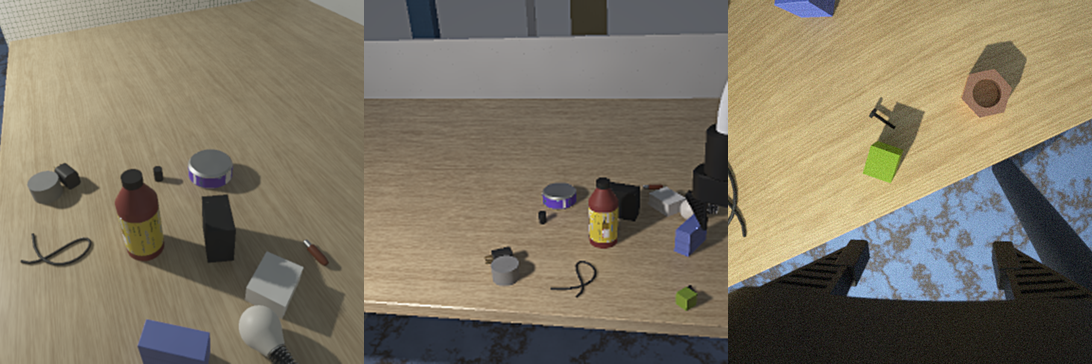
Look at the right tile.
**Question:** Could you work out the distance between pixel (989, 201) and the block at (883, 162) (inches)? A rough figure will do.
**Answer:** Roughly 40 inches in a straight line.

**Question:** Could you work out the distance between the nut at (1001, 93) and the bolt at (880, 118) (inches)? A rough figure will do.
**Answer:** Roughly 4 inches in a straight line.

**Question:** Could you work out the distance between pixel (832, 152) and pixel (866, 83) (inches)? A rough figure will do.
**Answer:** Roughly 3 inches in a straight line.

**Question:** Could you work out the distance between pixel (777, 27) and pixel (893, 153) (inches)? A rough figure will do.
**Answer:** Roughly 7 inches in a straight line.

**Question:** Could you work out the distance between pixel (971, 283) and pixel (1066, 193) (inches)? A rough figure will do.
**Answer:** Roughly 23 inches in a straight line.

